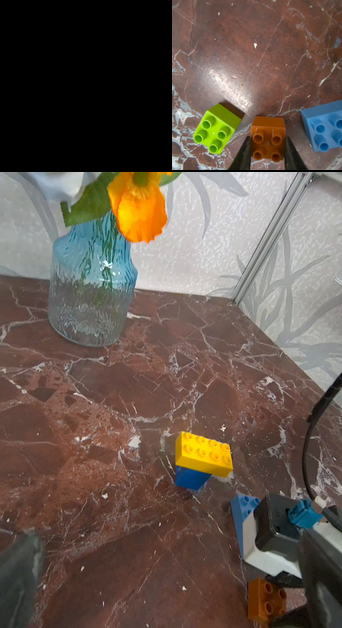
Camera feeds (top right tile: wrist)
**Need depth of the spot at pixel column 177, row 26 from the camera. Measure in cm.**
about 10.6cm

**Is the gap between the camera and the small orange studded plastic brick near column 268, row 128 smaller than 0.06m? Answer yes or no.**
no

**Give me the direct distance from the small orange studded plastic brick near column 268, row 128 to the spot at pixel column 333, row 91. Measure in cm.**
about 7.4cm

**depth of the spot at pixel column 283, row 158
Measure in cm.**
about 8.6cm

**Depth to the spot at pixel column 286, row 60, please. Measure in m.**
about 0.093m

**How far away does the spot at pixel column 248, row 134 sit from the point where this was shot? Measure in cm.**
about 11.2cm

